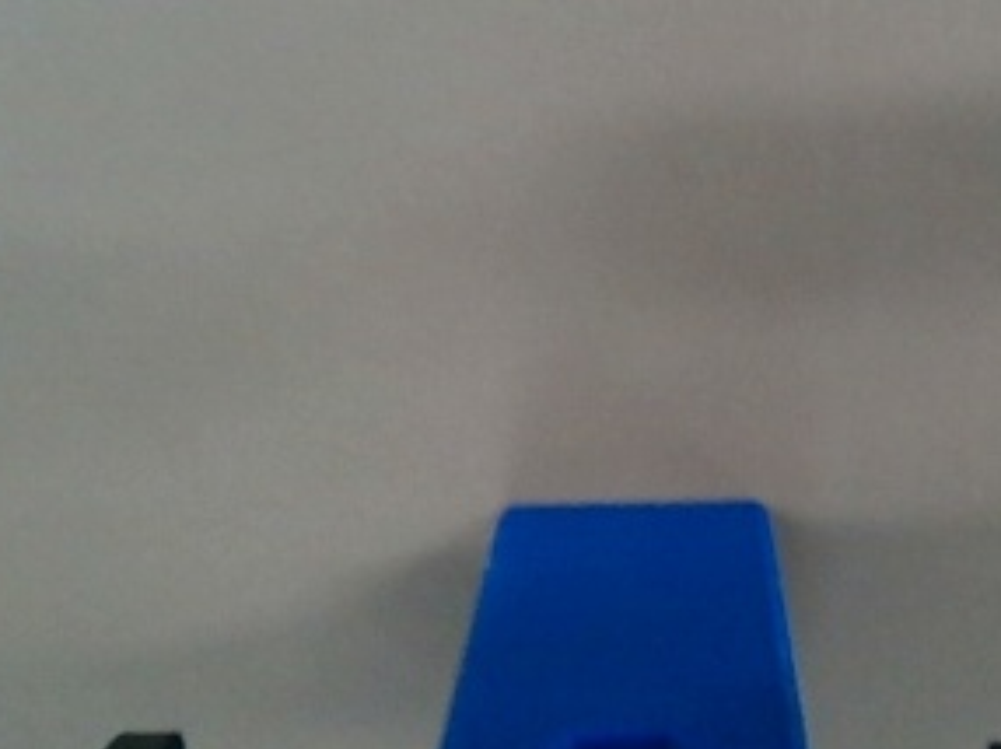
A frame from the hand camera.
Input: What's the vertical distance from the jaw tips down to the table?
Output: about 7.1 cm
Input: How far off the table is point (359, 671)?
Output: about 0.0 cm
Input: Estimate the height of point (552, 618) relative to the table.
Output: about 3.9 cm
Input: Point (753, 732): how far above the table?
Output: about 6.4 cm
